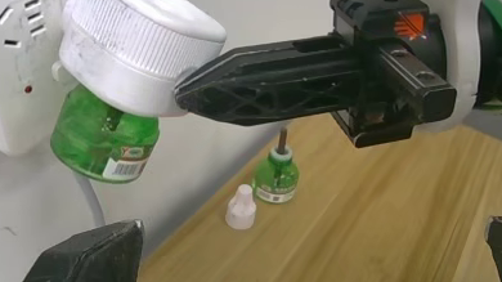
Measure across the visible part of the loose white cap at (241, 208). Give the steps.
True span: about 3.9 cm
Endpoints: (241, 184), (241, 229)
Span in pixels = 229 - 184 = 45 px
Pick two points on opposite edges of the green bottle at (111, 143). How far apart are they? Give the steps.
True span: about 4.0 cm
Endpoints: (57, 119), (147, 159)
Span in pixels = sqrt((147 - 57)^2 + (159 - 119)^2) = 98 px
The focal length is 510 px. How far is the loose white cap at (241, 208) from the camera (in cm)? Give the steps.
Depth = focal length * true span / span in pixels = 510 * 3.9 / 45 = 44.2 cm
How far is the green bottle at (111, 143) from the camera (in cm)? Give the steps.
Depth = focal length * true span / span in pixels = 510 * 4.0 / 98 = 20.8 cm
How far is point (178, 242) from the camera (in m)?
0.429
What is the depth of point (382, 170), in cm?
53.4
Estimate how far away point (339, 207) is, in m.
0.480
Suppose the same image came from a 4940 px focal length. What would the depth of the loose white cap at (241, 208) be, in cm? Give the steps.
Depth = focal length * true span / span in pixels = 4940 * 3.9 / 45 = 428.1 cm
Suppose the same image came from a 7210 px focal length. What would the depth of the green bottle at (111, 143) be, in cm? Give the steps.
Depth = focal length * true span / span in pixels = 7210 * 4.0 / 98 = 294.3 cm
